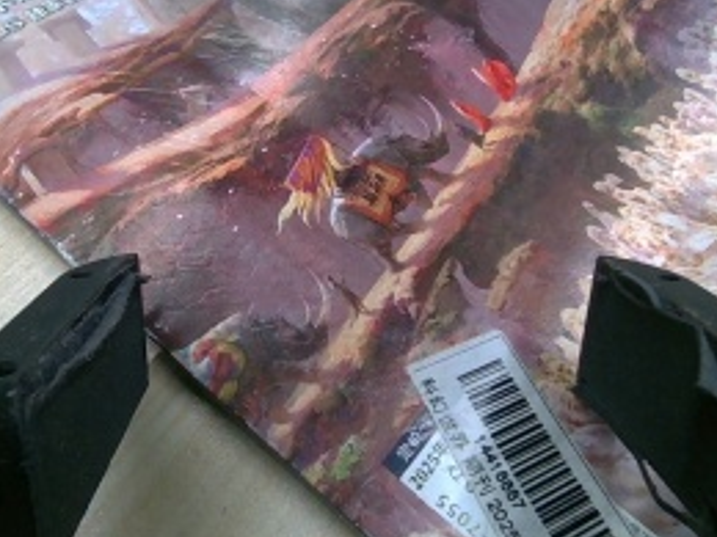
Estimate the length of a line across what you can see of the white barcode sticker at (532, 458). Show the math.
Real size ≈ 1.8 cm
Edge pixels: (475, 492), (566, 439)
Size in pixels = √((566 - 475)² + (492 - 439)²) = 105 px
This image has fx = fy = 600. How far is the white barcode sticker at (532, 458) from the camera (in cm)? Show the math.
Distance from the camera = focal length · real size / size in pixels = 600 · 1.8 / 105 = 10.3 cm
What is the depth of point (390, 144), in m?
0.126
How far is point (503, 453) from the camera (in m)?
0.097
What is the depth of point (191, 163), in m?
0.120
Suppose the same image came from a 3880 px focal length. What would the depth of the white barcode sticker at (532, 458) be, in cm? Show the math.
Distance from the camera = focal length · real size / size in pixels = 3880 · 1.8 / 105 = 66.5 cm
